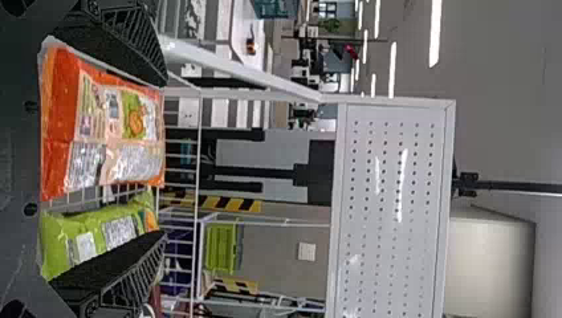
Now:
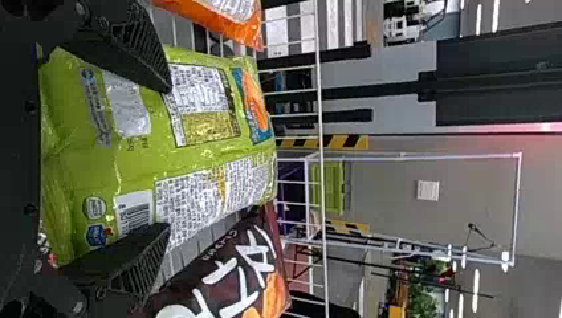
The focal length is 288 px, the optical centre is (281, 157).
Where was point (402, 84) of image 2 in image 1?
[282, 170]
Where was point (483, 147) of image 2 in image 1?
hidden
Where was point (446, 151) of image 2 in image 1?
[321, 219]
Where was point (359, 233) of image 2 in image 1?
[248, 292]
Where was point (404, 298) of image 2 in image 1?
out of view
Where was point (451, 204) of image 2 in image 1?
[323, 265]
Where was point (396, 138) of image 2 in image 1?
[284, 205]
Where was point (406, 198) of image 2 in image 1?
[289, 258]
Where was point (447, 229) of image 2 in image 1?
[320, 287]
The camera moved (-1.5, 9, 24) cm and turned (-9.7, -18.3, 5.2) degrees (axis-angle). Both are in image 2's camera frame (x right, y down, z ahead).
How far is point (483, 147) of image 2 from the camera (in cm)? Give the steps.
Match in image 1: hidden, so can't triangulate
Estimated depth ≈ 166.9 cm
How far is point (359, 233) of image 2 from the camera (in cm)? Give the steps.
Match in image 1: (248, 292)
Lens distortion: small
Corrected for the turn = (248, 292) rotated by (9.7, 18.3, -5.2) degrees = (350, 236)
Parallax in x = 350 − 359 = -9 px, too small to triangulate
Estimated depth ≈ 201.5 cm
